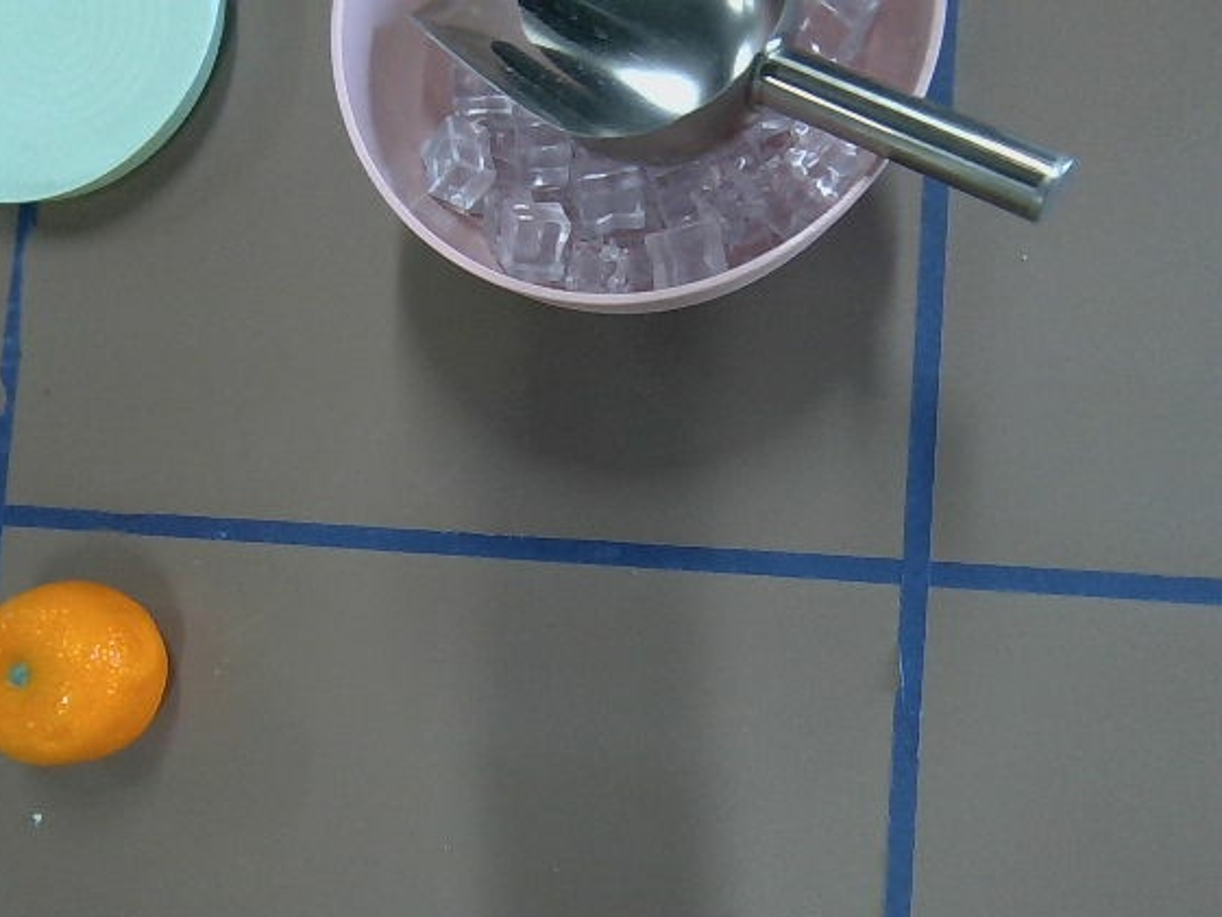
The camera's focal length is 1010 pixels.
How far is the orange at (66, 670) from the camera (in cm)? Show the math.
Physical size ≈ 7.2 cm
Opposite edges: (52, 585), (81, 761)
Apparent size = √((81 - 52)² + (761 - 585)²) = 178 px
Depth = focal length × physical size / apparent size = 1010 × 7.2 / 178 = 40.9 cm
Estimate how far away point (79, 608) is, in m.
0.403
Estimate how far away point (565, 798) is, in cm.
40.7
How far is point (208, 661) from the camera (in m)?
0.436
